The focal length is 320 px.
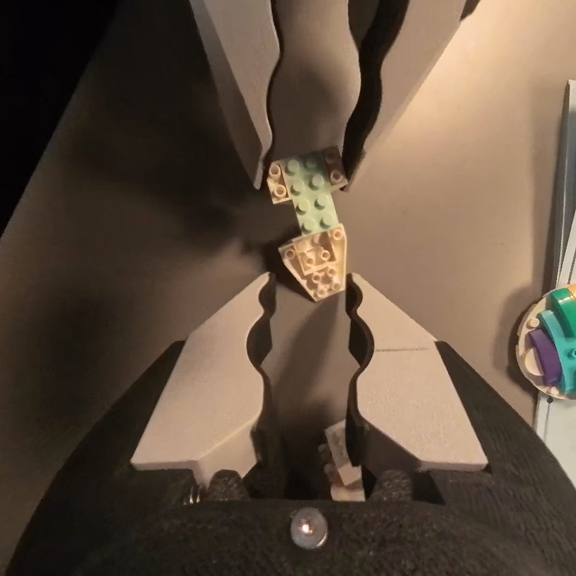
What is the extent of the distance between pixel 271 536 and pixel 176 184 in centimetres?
14.8

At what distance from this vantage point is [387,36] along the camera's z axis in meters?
0.10

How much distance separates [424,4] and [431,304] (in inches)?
4.74

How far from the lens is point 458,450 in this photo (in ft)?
0.20

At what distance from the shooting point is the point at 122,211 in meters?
0.16

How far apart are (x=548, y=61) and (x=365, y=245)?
134 millimetres

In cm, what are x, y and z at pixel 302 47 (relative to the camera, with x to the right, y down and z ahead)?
(0.9, -11.2, 15.8)

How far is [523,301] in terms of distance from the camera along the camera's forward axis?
0.543 feet

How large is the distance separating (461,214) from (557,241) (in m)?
0.05

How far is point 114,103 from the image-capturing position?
156mm

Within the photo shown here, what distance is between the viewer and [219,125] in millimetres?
158

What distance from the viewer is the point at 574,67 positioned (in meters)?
0.16

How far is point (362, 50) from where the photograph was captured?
109mm

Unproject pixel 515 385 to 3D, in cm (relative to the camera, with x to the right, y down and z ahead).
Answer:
(12.8, 5.5, 16.7)

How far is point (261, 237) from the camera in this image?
0.525ft

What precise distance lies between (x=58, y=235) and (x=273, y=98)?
0.384 ft

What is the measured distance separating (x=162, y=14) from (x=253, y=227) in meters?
0.10

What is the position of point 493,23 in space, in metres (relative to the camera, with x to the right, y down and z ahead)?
(0.104, -0.131, 0.160)
